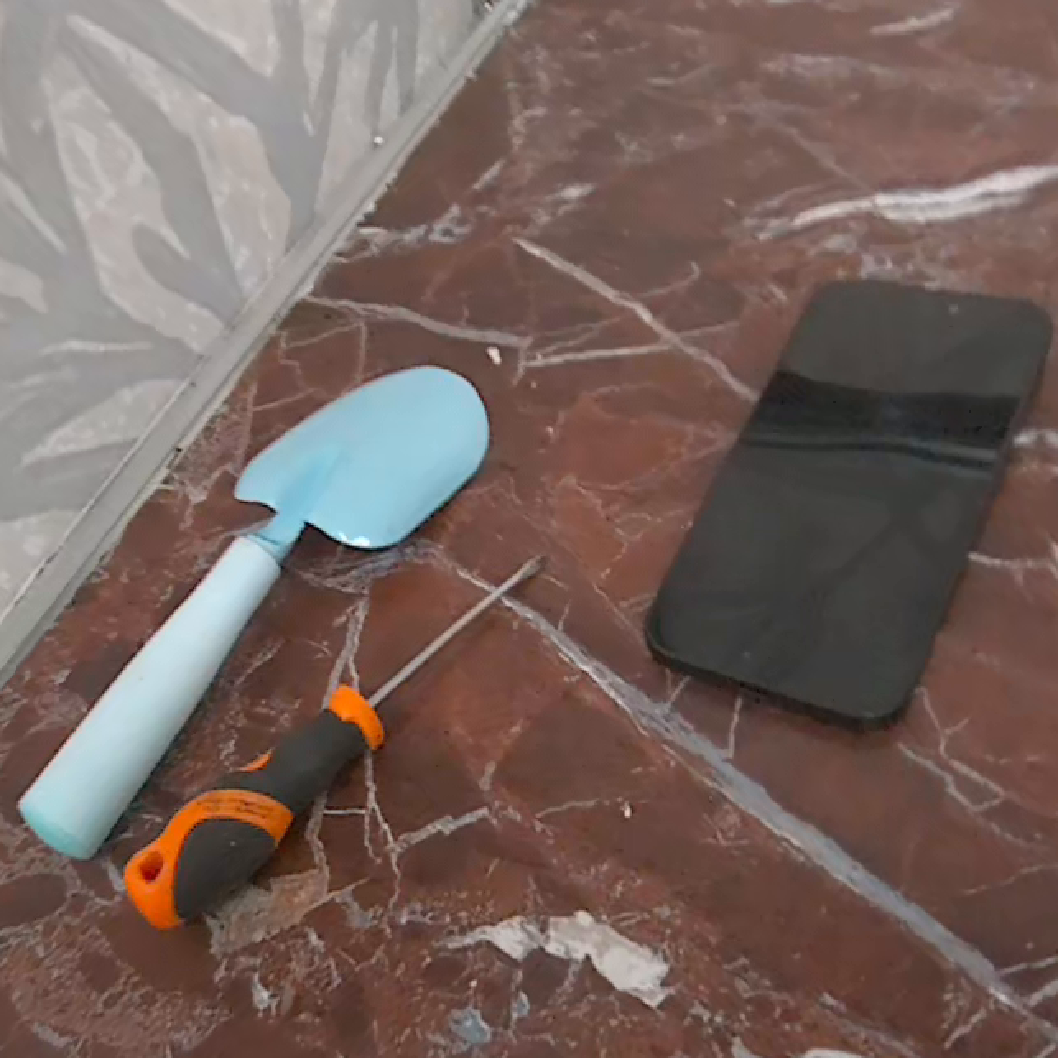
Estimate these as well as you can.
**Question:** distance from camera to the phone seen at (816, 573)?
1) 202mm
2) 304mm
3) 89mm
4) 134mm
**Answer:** 2

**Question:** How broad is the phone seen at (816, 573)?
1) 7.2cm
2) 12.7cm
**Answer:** 1

